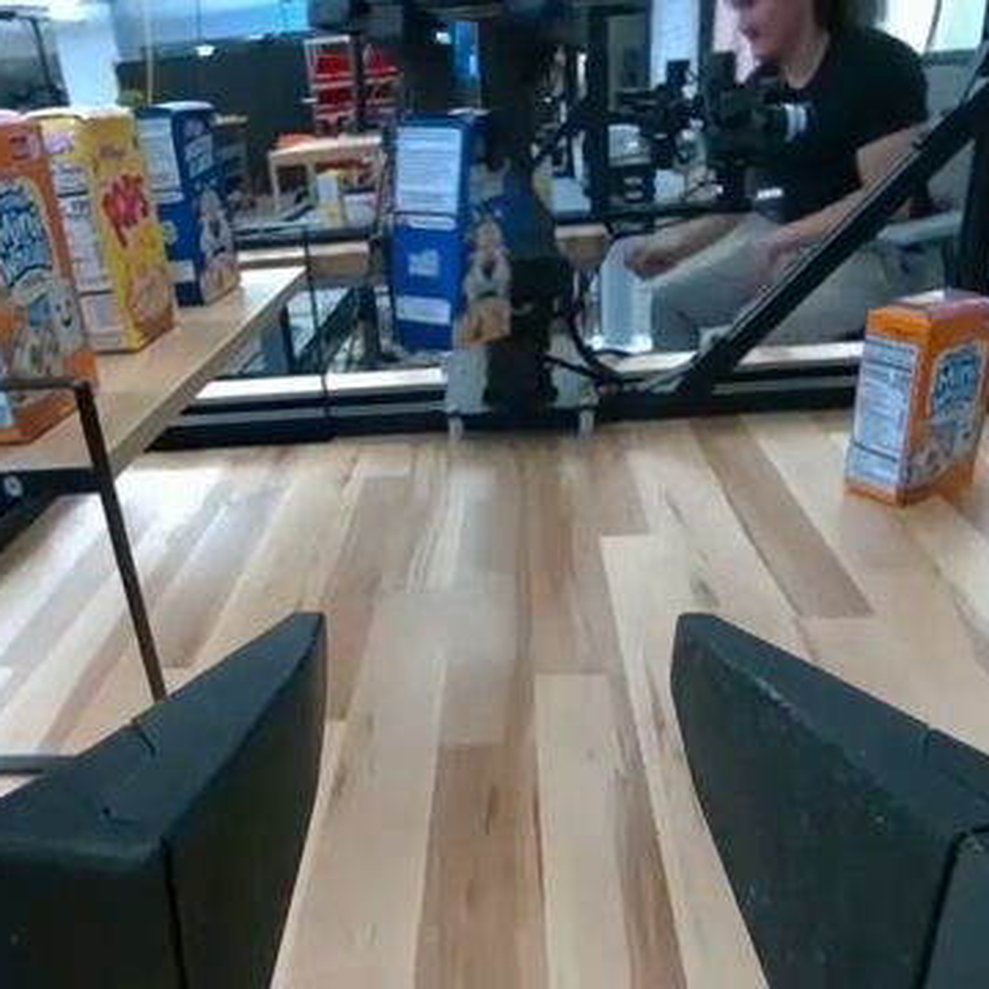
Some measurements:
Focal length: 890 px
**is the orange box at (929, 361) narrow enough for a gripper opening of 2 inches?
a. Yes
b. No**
b

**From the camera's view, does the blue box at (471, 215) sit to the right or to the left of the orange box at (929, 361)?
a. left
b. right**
a

